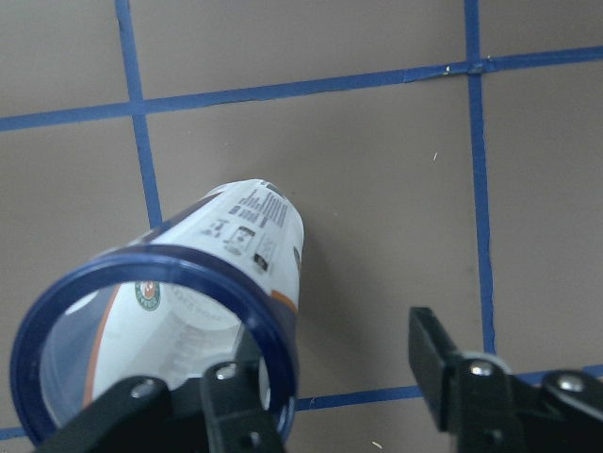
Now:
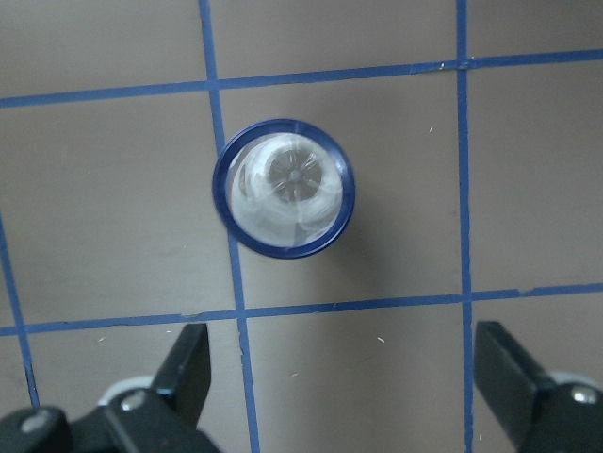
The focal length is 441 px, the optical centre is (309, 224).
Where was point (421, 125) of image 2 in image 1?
[422, 152]
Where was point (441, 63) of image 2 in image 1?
[446, 67]
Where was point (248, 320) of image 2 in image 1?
hidden
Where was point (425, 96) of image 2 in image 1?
[425, 112]
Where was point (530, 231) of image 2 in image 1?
[579, 290]
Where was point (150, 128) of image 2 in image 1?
[55, 168]
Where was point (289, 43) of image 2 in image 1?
[237, 48]
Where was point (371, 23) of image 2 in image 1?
[348, 16]
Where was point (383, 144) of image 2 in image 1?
[371, 179]
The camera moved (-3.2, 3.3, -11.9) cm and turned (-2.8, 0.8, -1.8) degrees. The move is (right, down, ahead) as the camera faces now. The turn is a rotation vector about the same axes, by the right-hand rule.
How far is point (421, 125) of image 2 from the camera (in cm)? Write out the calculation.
In image 1: (422, 152)
Lens distortion: small
Without the rotation = (422, 152) rotated by (2.8, -0.8, 1.8) degrees = (419, 134)
Disparity in y = 134 − 125 = 9 px, too small to triangulate
Depth by eye ≈ 43.9 cm
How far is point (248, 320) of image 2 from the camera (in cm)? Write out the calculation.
In image 1: hidden, so can't triangulate
Depth by eye ≈ 47.2 cm
